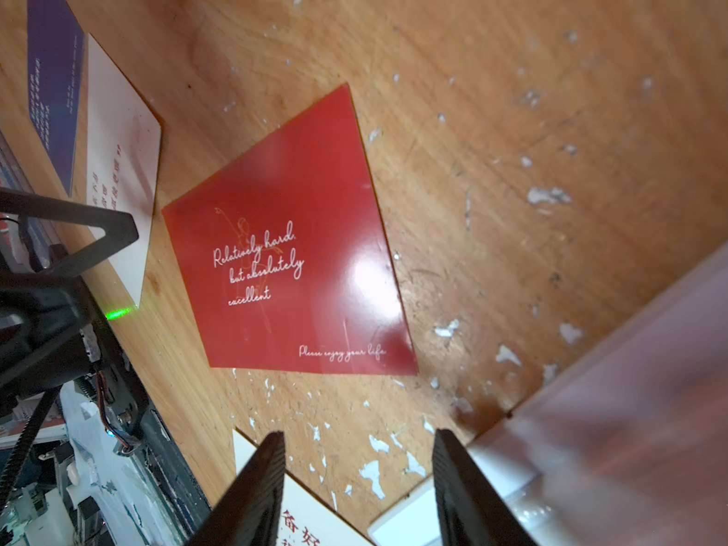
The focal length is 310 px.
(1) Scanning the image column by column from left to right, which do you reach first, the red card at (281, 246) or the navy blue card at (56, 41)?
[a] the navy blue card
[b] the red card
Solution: a
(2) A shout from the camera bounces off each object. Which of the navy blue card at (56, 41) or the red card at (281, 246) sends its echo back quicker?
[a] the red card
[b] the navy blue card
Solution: a
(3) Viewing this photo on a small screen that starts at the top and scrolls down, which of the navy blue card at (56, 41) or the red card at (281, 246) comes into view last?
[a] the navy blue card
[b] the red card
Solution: b
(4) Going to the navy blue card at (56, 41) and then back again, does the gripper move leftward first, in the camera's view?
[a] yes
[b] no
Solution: a
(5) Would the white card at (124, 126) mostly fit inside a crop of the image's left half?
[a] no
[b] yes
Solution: b
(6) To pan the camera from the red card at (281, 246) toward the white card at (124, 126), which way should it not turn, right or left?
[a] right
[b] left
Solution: a
